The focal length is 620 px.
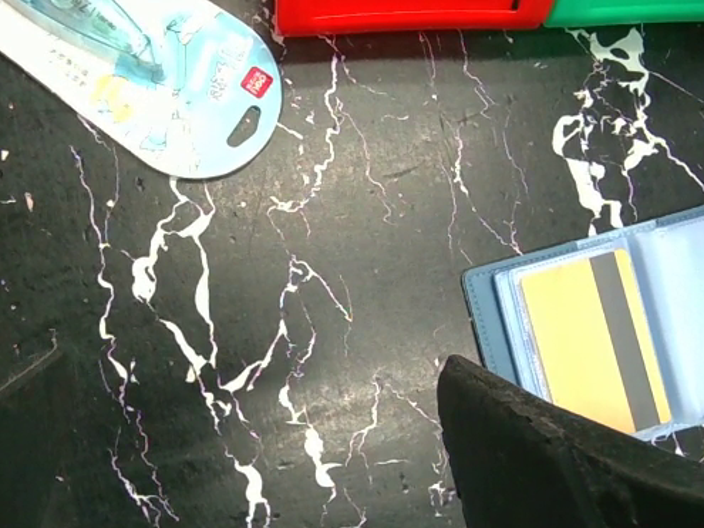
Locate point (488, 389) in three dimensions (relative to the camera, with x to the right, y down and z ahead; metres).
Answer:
(0.026, 0.024, 0.123)

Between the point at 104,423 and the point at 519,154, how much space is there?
0.236 meters

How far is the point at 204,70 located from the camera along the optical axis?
0.924 ft

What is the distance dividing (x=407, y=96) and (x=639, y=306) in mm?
148

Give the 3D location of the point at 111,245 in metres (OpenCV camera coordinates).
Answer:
(-0.111, -0.009, 0.272)

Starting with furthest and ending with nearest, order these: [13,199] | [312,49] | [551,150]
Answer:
[551,150], [312,49], [13,199]

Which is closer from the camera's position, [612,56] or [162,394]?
[162,394]

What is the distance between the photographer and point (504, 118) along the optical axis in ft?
1.030

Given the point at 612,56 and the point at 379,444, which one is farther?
the point at 612,56

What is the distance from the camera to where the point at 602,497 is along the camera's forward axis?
0.083m

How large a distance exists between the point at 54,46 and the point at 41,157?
51mm

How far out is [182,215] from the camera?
0.279 metres

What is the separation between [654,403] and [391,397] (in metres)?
0.125

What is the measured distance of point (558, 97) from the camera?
0.320 m

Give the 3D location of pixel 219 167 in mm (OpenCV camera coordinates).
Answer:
(-62, -45, 282)

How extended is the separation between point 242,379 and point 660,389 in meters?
0.199

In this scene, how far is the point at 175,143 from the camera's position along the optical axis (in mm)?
278

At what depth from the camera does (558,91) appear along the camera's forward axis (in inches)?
12.61

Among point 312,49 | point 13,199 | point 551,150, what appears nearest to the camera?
point 13,199

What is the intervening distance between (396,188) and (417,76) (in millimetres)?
55

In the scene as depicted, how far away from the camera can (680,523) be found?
0.068m

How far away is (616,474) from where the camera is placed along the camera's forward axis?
0.269 ft

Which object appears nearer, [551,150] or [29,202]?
[29,202]
